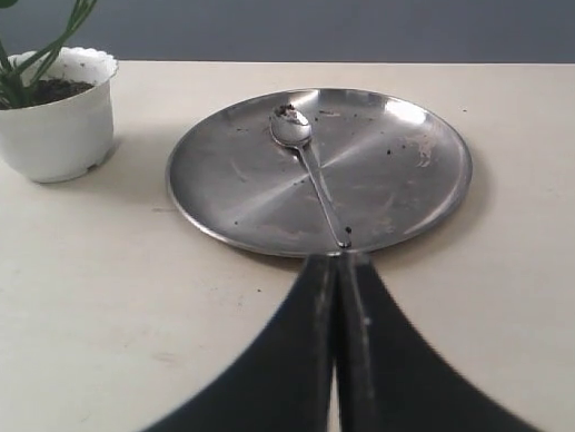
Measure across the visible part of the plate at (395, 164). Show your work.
Actual size ~ 25.4 cm
Edge pixels: (168, 184), (471, 159)
Size in the image = sqrt((471 - 168)**2 + (184 - 159)**2) = 304 px
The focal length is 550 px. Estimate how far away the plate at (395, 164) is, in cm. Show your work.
Distance = focal length * actual size / size in the image = 550 * 25.4 / 304 = 46.0 cm
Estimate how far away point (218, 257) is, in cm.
39.2
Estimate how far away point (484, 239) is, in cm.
40.3
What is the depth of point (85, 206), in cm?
44.6
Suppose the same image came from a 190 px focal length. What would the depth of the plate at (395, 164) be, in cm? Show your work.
Distance = focal length * actual size / size in the image = 190 * 25.4 / 304 = 15.9 cm
